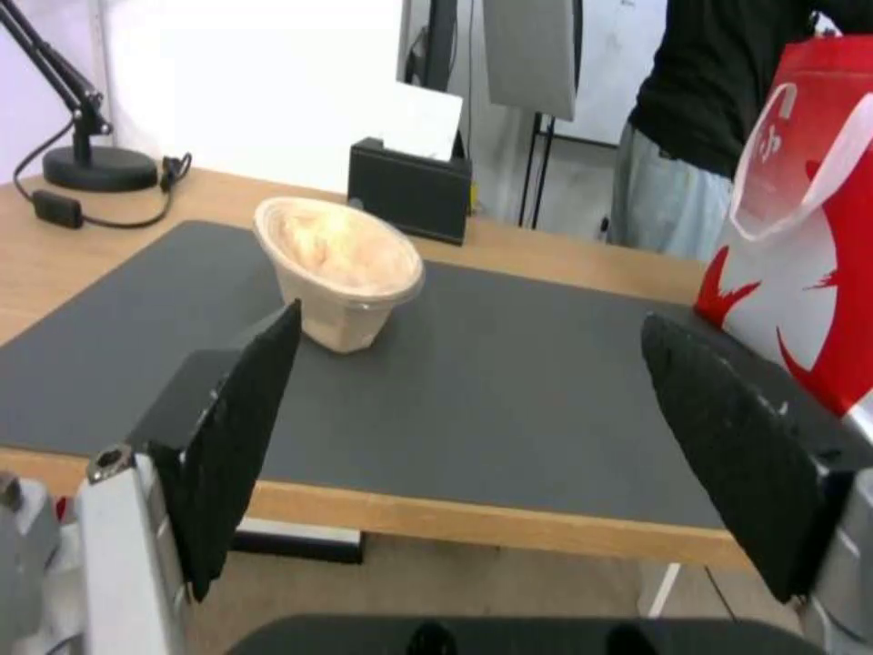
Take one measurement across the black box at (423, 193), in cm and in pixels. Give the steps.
True size: about 19.8 cm
Edge pixels: (349, 176), (468, 204)
Apparent size = sqrt((468 - 349)^2 + (204 - 176)^2) = 122 px
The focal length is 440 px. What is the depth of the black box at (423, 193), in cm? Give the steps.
Depth = focal length * true size / apparent size = 440 * 19.8 / 122 = 71.4 cm
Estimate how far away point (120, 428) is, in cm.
28.7
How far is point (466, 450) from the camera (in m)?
0.347
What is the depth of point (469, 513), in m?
0.307
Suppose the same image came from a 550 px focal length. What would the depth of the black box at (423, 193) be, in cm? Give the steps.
Depth = focal length * true size / apparent size = 550 * 19.8 / 122 = 89.3 cm
